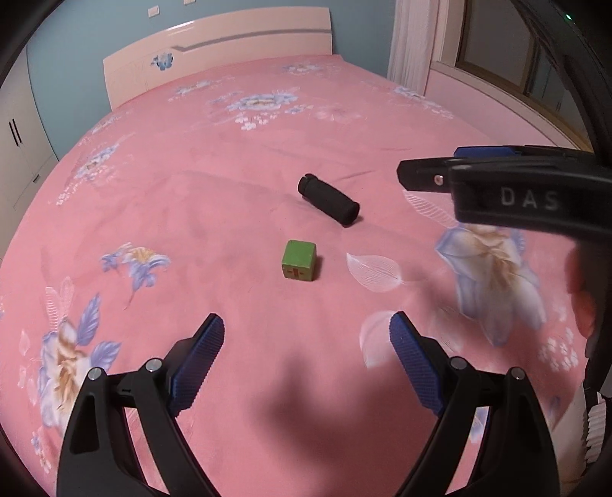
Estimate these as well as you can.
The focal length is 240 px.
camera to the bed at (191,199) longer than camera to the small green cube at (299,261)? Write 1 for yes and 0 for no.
1
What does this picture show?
It shows a gripper's view of a small green cube and a black cylindrical object on a pink floral bedspread in a bedroom.
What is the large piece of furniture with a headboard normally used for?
It is normally used for sleeping or resting on.
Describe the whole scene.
A bed with a pink floral cover fills most of the view, with a small green cube and a black cylindrical object lying on it. Behind it are a pale headboard and a blue wall, with a window and curtain on the right and white cabinet doors on the left. Black gripper jaws reach in from the bottom, and another black device marked "DAS" comes in from the right.
